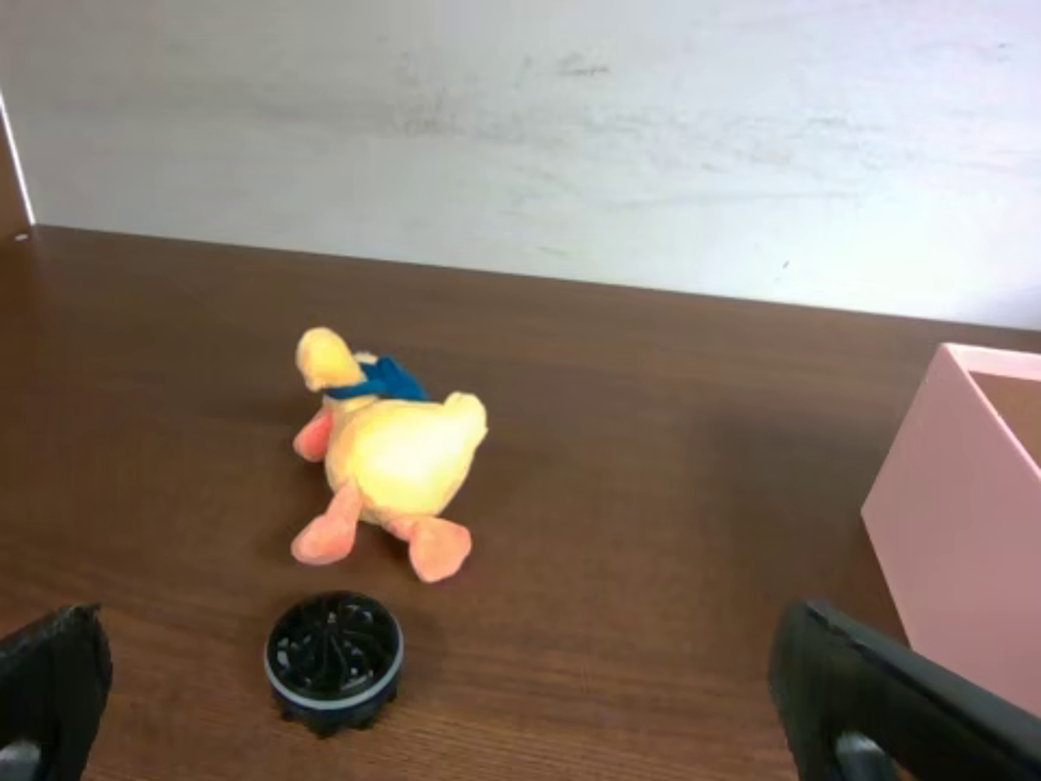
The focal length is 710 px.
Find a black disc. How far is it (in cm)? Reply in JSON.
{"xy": [335, 656], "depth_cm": 25.8}
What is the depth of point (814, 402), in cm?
46.1
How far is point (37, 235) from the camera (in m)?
0.664
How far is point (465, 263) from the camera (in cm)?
62.4
